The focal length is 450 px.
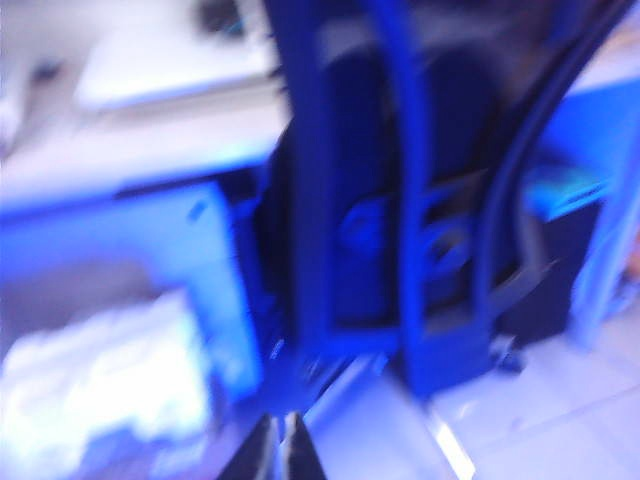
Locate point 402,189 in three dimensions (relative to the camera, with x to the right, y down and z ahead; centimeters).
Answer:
(8.4, -5.9, 51.7)

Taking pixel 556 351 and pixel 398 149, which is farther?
pixel 556 351

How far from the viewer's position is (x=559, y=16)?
1.433ft

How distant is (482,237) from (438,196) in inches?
4.39

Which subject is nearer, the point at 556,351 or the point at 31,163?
the point at 31,163

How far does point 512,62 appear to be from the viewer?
1.549ft

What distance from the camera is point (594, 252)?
1.08 meters

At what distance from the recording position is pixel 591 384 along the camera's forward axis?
3.713ft

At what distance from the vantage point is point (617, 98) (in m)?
0.92

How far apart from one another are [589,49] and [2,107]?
74.9 centimetres

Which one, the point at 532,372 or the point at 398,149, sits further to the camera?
the point at 532,372

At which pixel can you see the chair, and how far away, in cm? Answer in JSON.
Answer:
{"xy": [349, 200], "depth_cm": 53.9}

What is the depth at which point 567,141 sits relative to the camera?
1064 millimetres

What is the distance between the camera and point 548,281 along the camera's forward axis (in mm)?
1118

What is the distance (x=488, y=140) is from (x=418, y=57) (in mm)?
170

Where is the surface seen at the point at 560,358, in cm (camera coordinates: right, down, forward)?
(61.1, 30.9, 120.3)

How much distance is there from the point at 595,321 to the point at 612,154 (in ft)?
1.43

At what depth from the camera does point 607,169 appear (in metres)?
1.00
